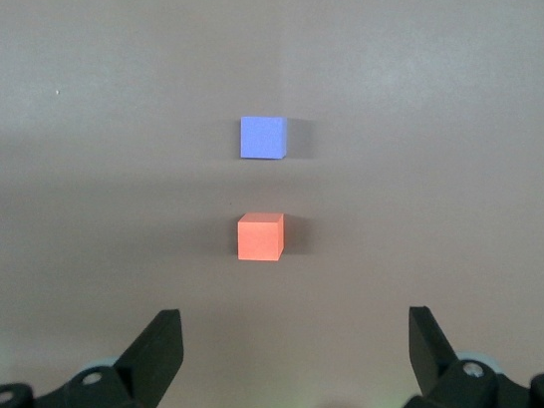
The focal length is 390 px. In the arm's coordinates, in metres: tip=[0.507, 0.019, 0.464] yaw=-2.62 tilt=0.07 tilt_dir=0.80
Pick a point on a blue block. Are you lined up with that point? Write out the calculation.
Blue block: at (264, 135)
Where the gripper would land: (331, 172)
Offset right in the picture ≈ -0.095 m
Offset up in the picture ≈ 0.063 m
Picture right, in the arm's axes = (cos(yaw), sin(yaw)) = (cos(-2.62), sin(-2.62)) = (-0.867, -0.498)
Picture up, in the arm's axes = (-sin(yaw), cos(yaw)) = (0.498, -0.867)
Move = offset right × picture right + offset up × picture up = -0.095 × (-0.867, -0.498) + 0.063 × (0.498, -0.867) = (0.114, -0.007) m
Goal = tip + move = (0.507, 0.019) + (0.114, -0.007) = (0.621, 0.012) m
Length of the move = √(0.114² + (-0.007)²) = 0.114 m
Lined up (within 0.02 m)? 0.114 ≥ 0.02, so no
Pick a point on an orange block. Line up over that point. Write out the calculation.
Orange block: at (260, 229)
Where the gripper would land: (331, 172)
Offset right in the picture ≈ -0.106 m
Offset up in the picture ≈ -0.080 m
Picture right, in the arm's axes = (cos(yaw), sin(yaw)) = (cos(-2.62), sin(-2.62)) = (-0.867, -0.498)
Picture up, in the arm's axes = (-sin(yaw), cos(yaw)) = (0.498, -0.867)
Move = offset right × picture right + offset up × picture up = -0.106 × (-0.867, -0.498) + (-0.080) × (0.498, -0.867) = (0.052, 0.122) m
Goal = tip + move = (0.507, 0.019) + (0.052, 0.122) = (0.559, 0.141) m
Length of the move = √(0.052² + 0.122²) = 0.133 m
Lined up to begin with (within 0.02 m)? 0.133 ≥ 0.02, so no
